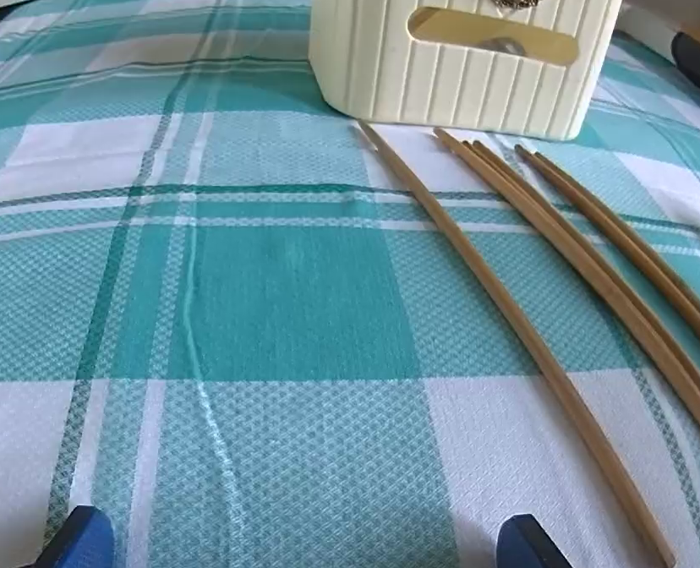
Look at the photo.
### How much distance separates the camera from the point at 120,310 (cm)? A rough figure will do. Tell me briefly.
The camera sees the point at 120,310 at a depth of 15 centimeters.

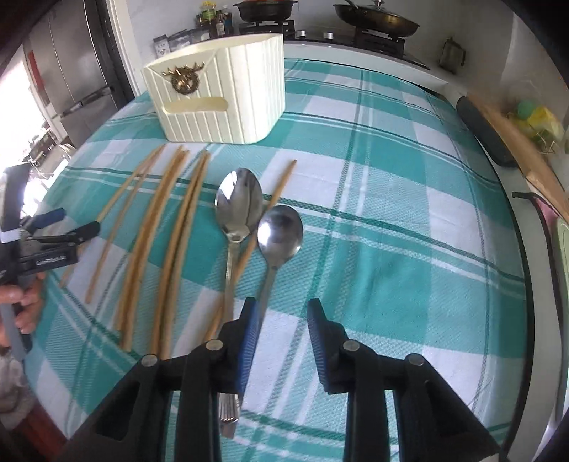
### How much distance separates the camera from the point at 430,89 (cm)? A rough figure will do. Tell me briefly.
The camera sees the point at 430,89 at a depth of 38 centimeters.

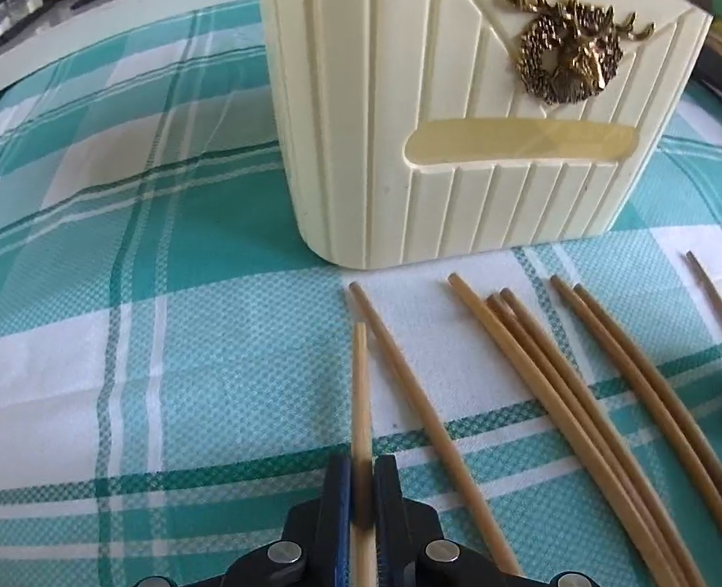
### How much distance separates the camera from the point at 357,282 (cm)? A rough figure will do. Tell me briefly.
The camera sees the point at 357,282 at a depth of 17 centimeters.

